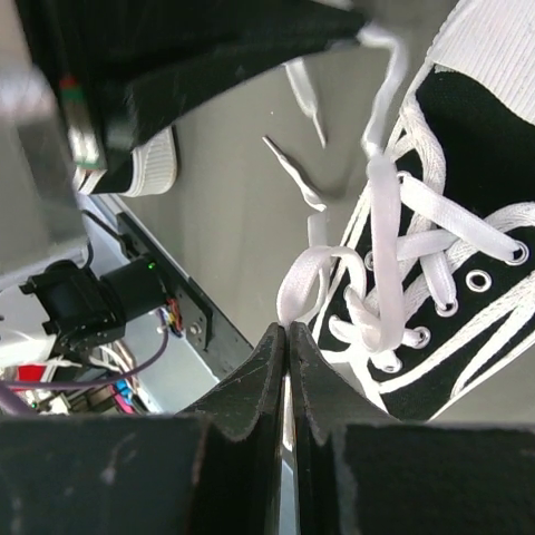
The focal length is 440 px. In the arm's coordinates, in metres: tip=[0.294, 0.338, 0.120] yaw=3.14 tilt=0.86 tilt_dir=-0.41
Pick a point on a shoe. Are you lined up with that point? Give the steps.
Shoe: at (521, 147)
Going straight down, the gripper lands at: (345, 296)
Offset right in the image: about 0.036 m
Offset up in the image: about 0.059 m
Image right, in the arm's axes = (cos(yaw), sin(yaw)) = (cos(3.14), sin(3.14)) = (-1.000, 0.002)
Image up, in the arm's axes = (-sin(yaw), cos(yaw)) = (-0.002, -1.000)
Move = offset right * image right + offset up * image up = 0.036 * (-1.000, 0.002) + 0.059 * (-0.002, -1.000) = (-0.036, -0.059) m
Goal = tip + move = (0.294, 0.338) + (-0.036, -0.059) = (0.258, 0.279) m
Distance to move = sqrt((-0.036)^2 + (-0.059)^2) = 0.069 m
Lined up (within 0.02 m)? 0.069 >= 0.02, so no
